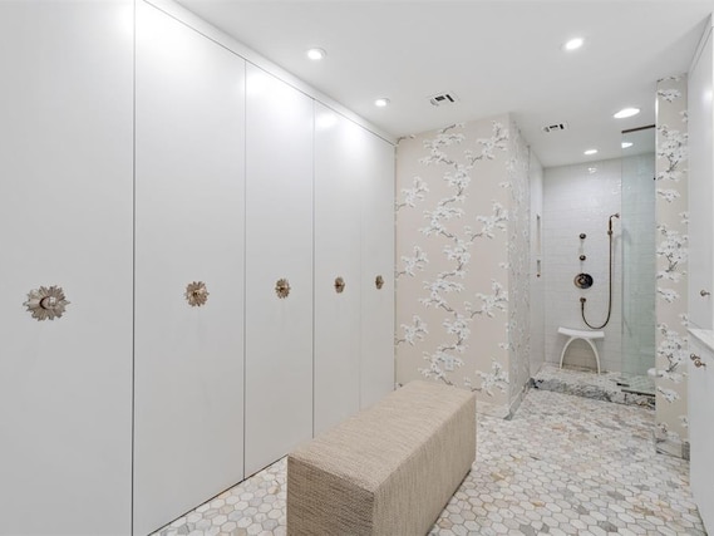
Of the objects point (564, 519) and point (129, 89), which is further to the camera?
point (564, 519)

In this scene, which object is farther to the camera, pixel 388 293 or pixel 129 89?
pixel 388 293

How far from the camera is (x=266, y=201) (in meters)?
2.27

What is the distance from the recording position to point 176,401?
1785mm

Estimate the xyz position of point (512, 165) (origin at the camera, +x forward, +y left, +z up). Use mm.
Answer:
(3265, -1337, 891)

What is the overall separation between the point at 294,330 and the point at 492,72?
2.16m

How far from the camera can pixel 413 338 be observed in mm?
3618

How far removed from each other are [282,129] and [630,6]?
1939 mm

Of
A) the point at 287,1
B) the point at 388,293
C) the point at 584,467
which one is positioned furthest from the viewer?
the point at 388,293

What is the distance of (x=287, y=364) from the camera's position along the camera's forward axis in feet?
8.04

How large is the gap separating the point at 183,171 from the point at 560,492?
2.70 metres

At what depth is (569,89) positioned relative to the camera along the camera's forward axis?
274cm

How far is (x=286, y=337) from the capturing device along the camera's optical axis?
2437 millimetres

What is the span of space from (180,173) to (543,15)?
2.00 meters

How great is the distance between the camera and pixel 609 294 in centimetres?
459

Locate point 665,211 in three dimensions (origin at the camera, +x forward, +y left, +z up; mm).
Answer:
(2652, -2119, 390)

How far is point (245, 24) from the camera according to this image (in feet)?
6.37

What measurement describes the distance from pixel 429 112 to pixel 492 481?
2725 millimetres

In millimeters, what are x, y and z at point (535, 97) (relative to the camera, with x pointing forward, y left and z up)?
(2851, -1334, 1286)

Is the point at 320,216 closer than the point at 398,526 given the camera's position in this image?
No

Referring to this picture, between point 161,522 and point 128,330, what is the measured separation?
0.96 m

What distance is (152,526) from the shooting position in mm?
1699

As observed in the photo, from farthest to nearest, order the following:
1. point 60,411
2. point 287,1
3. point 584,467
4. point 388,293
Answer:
point 388,293 > point 584,467 > point 287,1 > point 60,411
